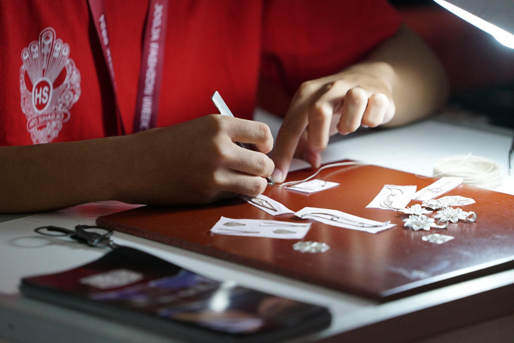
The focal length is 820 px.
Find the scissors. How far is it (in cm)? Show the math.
Position in the image: (81, 234)
Endpoints: (35, 228), (117, 245)
Span in pixels = √((117 - 35)² + (245 - 228)²) = 84 px
Physical span ≈ 7.6 cm
Depth = focal length · physical span / span in pixels = 820 · 7.6 / 84 = 74.2 cm
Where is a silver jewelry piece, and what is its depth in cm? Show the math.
Position in the image: (345, 220)
Endpoints: (303, 214), (390, 223)
Span in pixels = √((390 - 303)² + (223 - 214)²) = 87 px
Physical span ≈ 8.2 cm
Depth = focal length · physical span / span in pixels = 820 · 8.2 / 87 = 77.3 cm
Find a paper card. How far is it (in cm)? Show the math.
Position in the image: (343, 219)
Endpoints: (296, 212), (393, 226)
Span in pixels = √((393 - 296)² + (226 - 212)²) = 98 px
Physical span ≈ 9.2 cm
Depth = focal length · physical span / span in pixels = 820 · 9.2 / 98 = 77.0 cm
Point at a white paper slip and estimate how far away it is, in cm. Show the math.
Position in the image: (260, 228)
Endpoints: (213, 227), (307, 230)
Span in pixels = √((307 - 213)² + (230 - 227)²) = 94 px
Physical span ≈ 8.5 cm
Depth = focal length · physical span / span in pixels = 820 · 8.5 / 94 = 74.1 cm
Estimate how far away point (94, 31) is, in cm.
101.8
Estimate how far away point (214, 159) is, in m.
0.80
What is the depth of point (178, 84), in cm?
113.7
